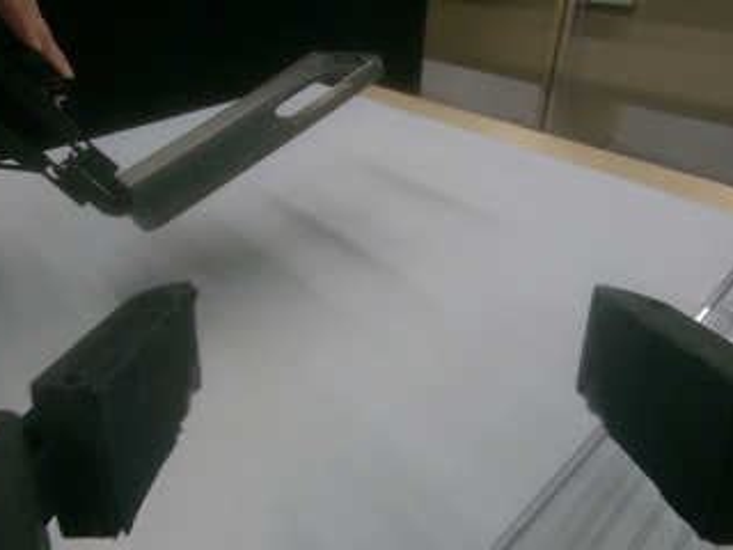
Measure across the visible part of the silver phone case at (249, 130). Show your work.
Actual size ≈ 16.4 cm
Edge pixels: (131, 204), (375, 53)
Apparent size = sqrt((375 - 131)^2 + (204 - 53)^2) = 287 px
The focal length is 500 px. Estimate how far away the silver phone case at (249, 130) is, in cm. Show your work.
Depth = focal length * actual size / apparent size = 500 * 16.4 / 287 = 28.6 cm
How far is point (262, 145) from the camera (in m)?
0.275
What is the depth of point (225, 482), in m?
0.207
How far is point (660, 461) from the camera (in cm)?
7.9
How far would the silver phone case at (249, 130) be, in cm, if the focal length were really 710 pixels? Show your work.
Depth = focal length * actual size / apparent size = 710 * 16.4 / 287 = 40.6 cm
